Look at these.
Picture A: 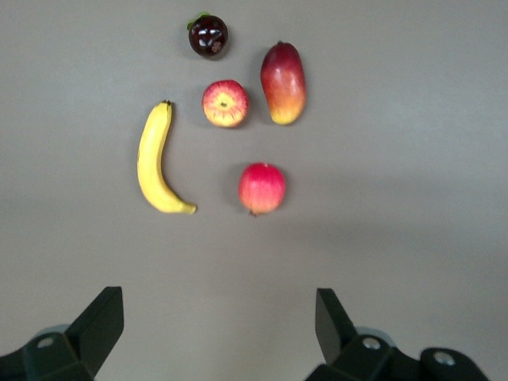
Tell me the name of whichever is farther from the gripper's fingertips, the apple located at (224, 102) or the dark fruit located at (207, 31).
the dark fruit
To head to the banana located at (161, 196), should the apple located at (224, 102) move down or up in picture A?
down
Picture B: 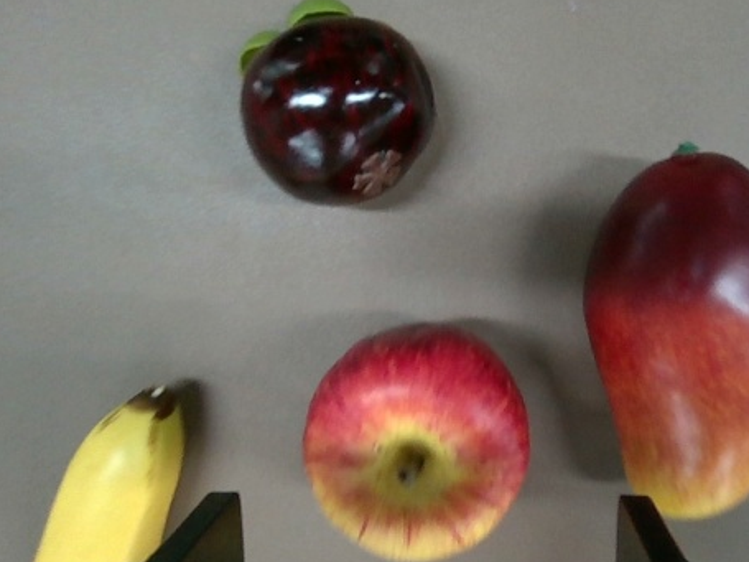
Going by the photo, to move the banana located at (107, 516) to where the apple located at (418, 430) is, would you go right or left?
right
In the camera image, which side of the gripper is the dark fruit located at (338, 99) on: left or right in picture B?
left
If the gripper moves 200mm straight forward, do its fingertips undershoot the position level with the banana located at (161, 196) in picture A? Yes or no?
yes
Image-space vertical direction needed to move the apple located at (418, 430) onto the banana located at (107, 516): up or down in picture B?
down
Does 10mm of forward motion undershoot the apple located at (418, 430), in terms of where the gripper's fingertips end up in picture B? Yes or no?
yes
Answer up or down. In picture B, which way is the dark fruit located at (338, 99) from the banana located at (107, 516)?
up
